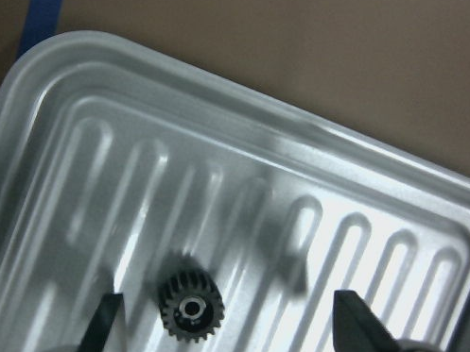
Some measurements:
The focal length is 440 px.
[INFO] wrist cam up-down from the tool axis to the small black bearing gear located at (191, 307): 0.6 cm up
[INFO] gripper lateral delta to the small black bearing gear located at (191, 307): 1.3 cm to the left
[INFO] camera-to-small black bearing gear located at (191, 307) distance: 15.0 cm
